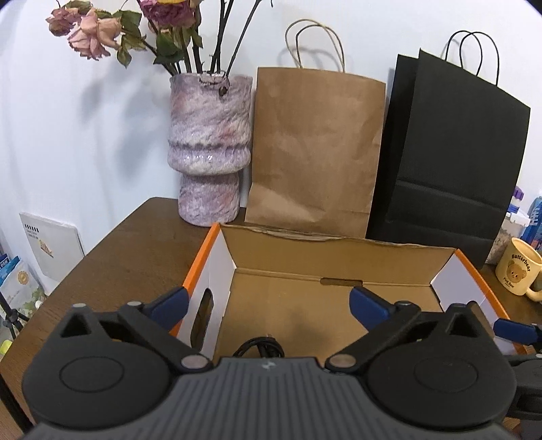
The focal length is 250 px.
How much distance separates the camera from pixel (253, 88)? 0.376 m
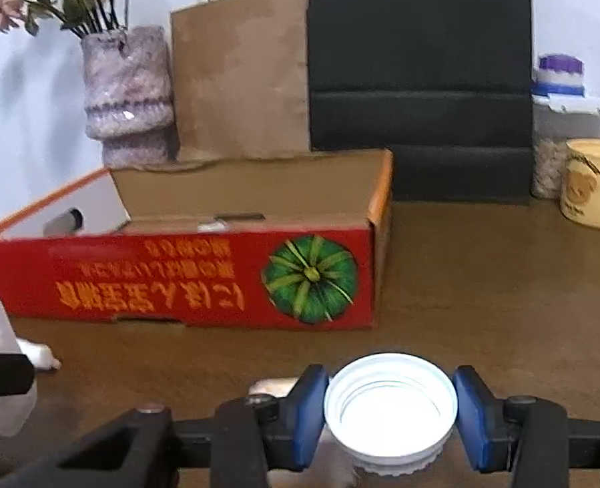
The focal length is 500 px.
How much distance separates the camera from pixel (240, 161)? 0.521 m
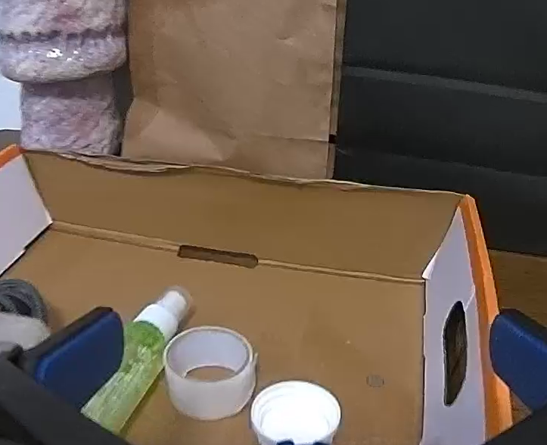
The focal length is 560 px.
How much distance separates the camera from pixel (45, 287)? 0.362 m
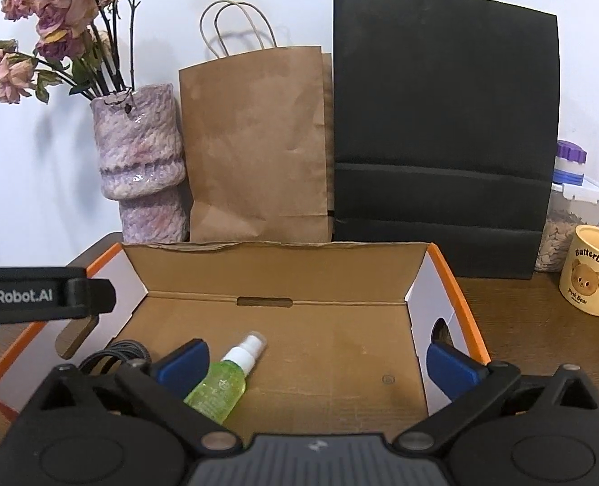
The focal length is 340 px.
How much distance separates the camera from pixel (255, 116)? 0.395 m
